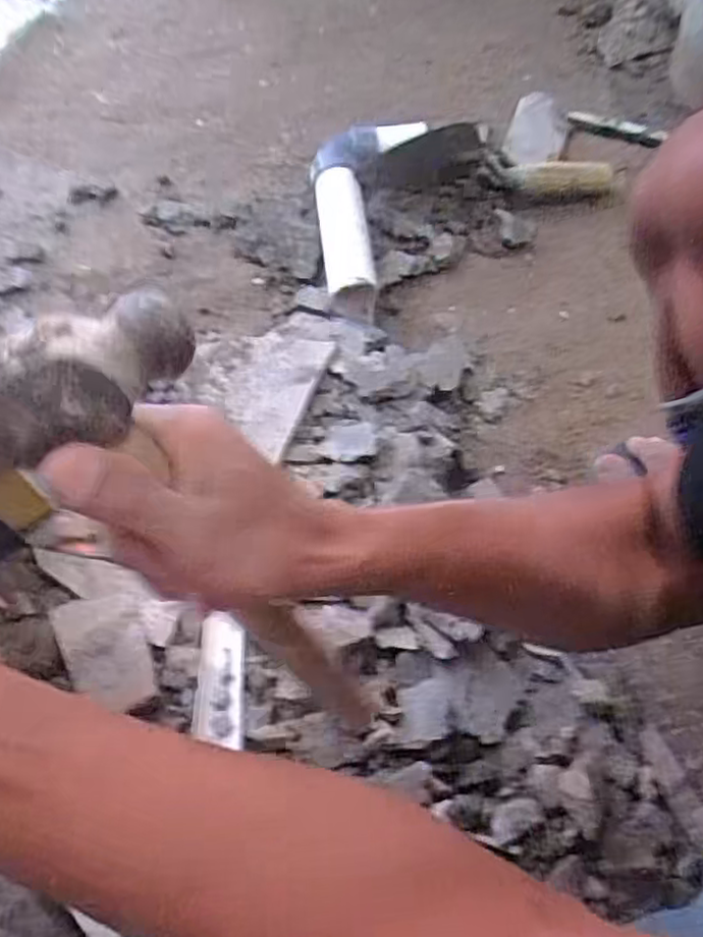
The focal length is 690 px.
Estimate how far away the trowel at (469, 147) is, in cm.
76.0
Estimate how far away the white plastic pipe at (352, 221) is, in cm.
74.4
